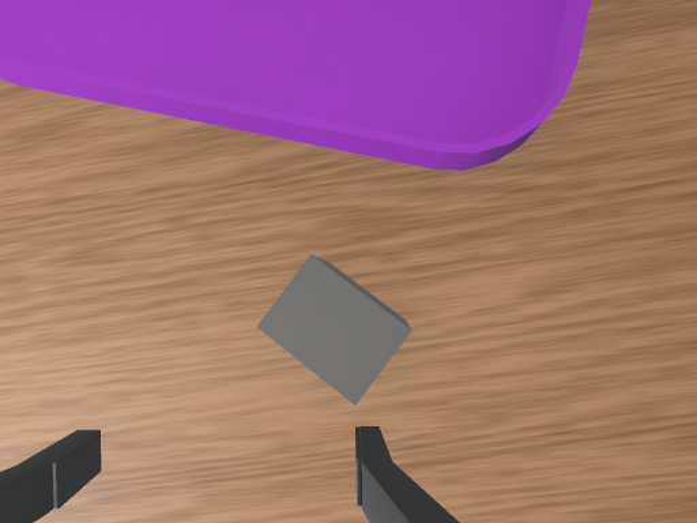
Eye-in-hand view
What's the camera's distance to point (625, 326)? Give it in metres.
0.160 m from the camera.
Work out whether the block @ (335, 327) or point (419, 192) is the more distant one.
Point (419, 192) lies farther out.
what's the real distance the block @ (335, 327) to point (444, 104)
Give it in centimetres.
Roughly 10.0 cm.
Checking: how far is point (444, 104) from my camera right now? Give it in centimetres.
Close to 16.9 cm.
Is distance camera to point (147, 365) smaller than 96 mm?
No
